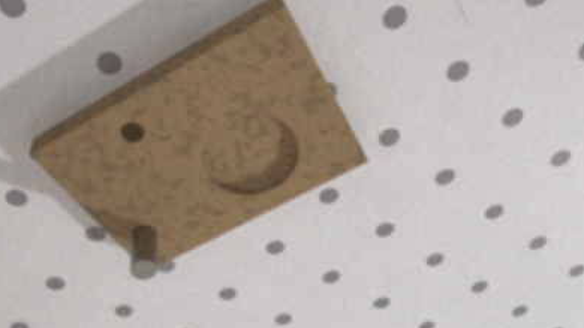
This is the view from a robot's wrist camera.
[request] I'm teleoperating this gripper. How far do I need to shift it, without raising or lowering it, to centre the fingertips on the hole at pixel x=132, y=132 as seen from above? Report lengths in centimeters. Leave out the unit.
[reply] 2.5
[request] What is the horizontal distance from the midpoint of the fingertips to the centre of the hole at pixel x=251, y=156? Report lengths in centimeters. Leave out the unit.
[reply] 1.8
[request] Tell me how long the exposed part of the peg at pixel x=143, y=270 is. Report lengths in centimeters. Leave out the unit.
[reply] 1.9
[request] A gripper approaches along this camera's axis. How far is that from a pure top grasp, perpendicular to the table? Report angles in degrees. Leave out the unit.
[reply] 37
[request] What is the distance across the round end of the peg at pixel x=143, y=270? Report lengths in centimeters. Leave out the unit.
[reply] 1.0
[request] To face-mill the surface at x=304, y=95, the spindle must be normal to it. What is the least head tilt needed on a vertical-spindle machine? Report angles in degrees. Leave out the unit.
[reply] 0
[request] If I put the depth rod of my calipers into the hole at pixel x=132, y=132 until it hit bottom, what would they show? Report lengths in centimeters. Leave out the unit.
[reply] 0.5
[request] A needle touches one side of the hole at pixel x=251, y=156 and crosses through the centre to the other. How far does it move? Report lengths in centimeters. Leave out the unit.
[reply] 3.4
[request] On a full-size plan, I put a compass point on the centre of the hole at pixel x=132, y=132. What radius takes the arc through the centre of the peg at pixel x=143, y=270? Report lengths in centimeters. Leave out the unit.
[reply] 4.5
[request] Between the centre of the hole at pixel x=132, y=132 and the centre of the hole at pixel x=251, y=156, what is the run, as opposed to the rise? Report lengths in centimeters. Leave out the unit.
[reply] 4.1
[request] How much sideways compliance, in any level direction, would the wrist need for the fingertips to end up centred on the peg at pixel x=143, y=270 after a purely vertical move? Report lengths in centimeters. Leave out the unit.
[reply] 4.9
